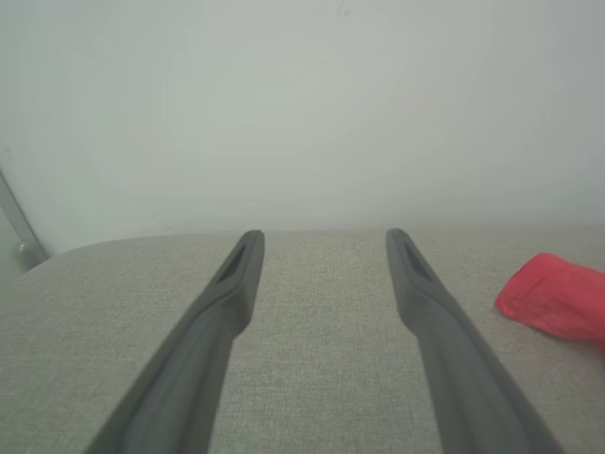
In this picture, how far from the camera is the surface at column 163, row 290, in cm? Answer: 31.3
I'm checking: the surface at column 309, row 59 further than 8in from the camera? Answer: yep
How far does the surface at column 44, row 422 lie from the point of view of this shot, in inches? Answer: 8.1
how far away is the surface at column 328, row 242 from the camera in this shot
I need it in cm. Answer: 36.8
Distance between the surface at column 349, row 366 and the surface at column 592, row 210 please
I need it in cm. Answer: 62.2
